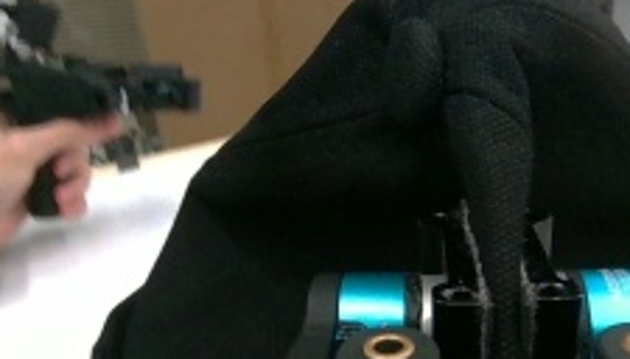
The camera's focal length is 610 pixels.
Between the surface at (49, 315) and the surface at (155, 77), which is at greater depth?
That's the surface at (155, 77).
Please verify whether the lens is less than 24 cm from the surface at (7, 203). Write 1 for yes and 0 for no.
0
How far off is the surface at (334, 1) from whoever took this picture?
About 197.0 cm from the camera.
Now find how far the surface at (49, 315) is from the surface at (334, 1).
roughly 171.5 cm
Taking the surface at (26, 290) as the closer one, how much farther is the surface at (278, 85)?
154.5 cm farther.
Please give distance of the surface at (26, 290) from the surface at (581, 315).
About 41.7 cm apart.
